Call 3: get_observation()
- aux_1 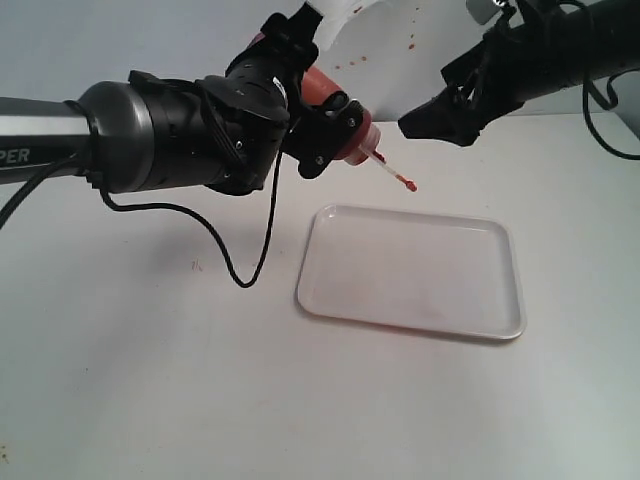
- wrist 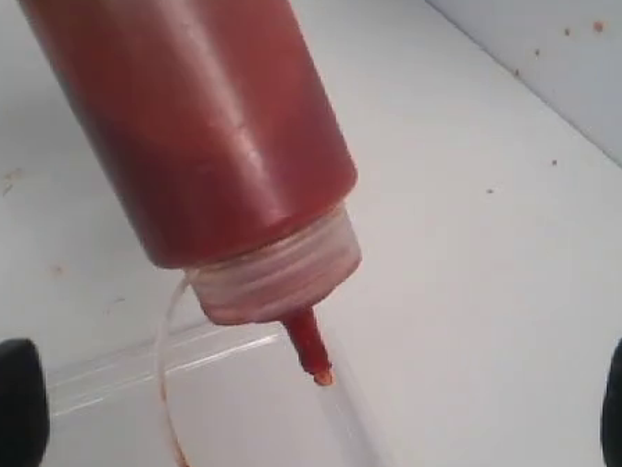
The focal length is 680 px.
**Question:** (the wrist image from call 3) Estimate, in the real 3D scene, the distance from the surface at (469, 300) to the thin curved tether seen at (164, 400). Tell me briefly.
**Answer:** Straight line: 0.172 m.

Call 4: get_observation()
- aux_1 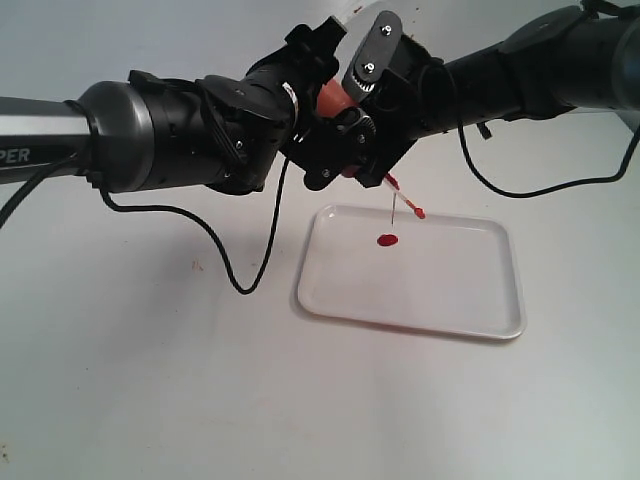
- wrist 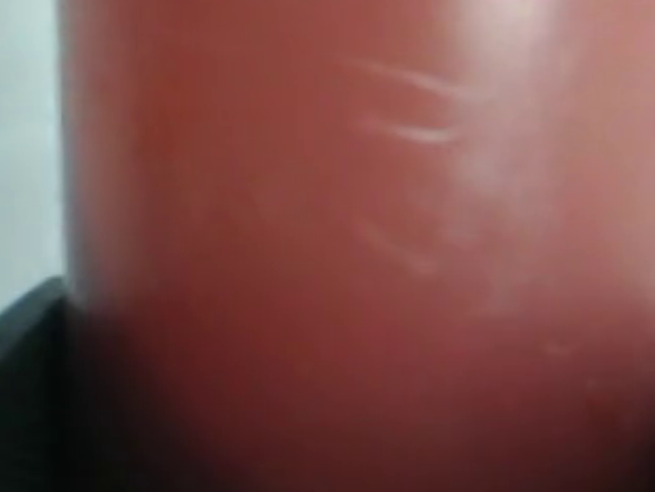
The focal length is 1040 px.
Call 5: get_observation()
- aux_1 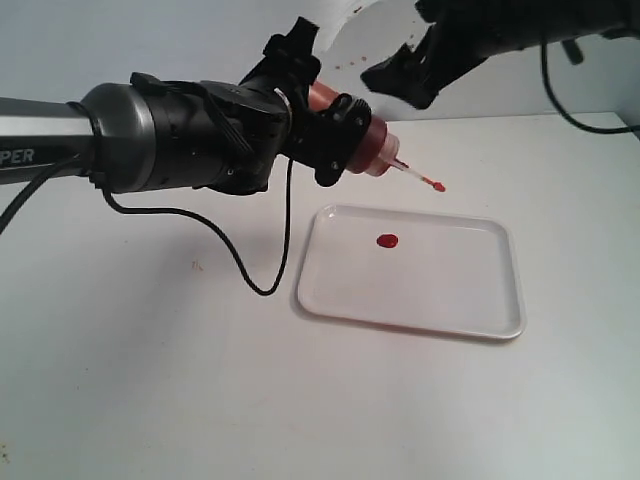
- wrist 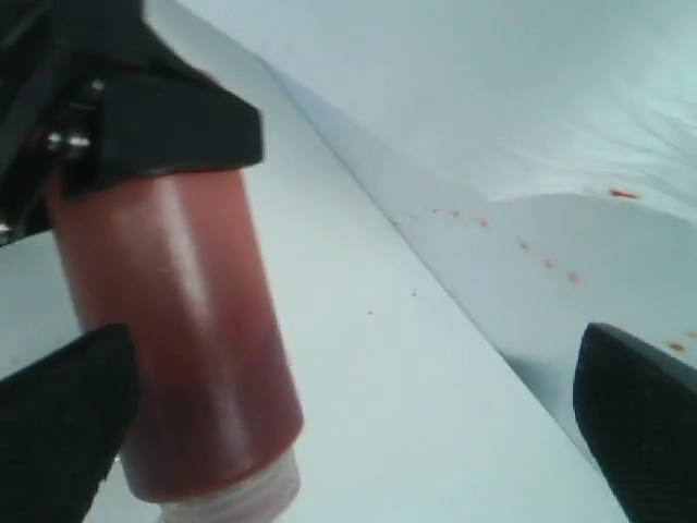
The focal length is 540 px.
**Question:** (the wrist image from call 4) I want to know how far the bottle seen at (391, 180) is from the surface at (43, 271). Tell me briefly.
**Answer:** ~0.240 m

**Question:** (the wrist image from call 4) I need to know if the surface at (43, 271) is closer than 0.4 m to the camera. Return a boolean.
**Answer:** True

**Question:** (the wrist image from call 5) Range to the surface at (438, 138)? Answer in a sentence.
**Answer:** That's 0.345 m.

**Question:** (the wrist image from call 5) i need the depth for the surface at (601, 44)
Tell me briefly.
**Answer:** About 0.263 m.

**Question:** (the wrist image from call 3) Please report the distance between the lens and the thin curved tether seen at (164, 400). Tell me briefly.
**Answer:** Depth: 0.333 m.

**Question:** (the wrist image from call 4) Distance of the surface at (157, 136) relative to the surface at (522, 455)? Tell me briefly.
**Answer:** Best guess: 0.037 m.

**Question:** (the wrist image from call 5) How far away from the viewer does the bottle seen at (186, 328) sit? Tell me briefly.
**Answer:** Estimated at 0.124 m.

